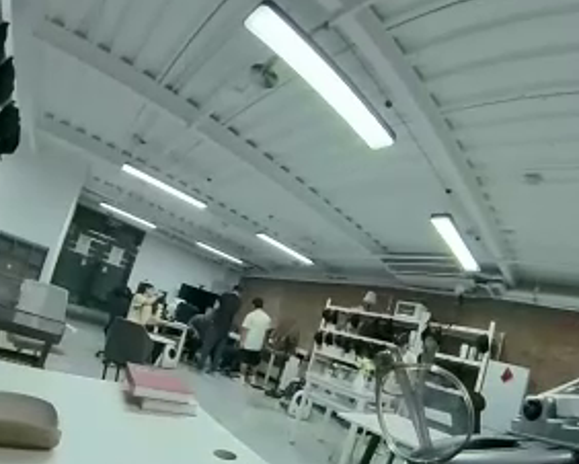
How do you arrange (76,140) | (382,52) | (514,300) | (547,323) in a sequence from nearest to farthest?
(382,52) < (547,323) < (514,300) < (76,140)

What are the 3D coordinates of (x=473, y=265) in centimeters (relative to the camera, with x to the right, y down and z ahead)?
(207.6, 29.6, 317.1)

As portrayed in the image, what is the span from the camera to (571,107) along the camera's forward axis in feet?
5.03

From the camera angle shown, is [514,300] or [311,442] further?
[514,300]

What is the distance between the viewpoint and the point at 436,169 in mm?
2720

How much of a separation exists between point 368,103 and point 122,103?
273.8cm

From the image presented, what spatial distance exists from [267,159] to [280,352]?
2.82m

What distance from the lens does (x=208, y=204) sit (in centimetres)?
461.8

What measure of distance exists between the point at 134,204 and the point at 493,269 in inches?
209.82

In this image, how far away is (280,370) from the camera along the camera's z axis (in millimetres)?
4477

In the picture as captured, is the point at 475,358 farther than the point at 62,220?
No

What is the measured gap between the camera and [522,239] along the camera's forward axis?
3024mm

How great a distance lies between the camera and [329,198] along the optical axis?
155.74 inches

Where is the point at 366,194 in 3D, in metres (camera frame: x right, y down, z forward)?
(0.873, -0.457, 3.594)

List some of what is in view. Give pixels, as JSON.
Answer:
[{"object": "glasses", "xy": [423, 403]}]

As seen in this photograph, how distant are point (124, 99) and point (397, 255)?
3967 millimetres

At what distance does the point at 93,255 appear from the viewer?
456.1 centimetres

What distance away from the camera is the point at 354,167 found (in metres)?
3.21
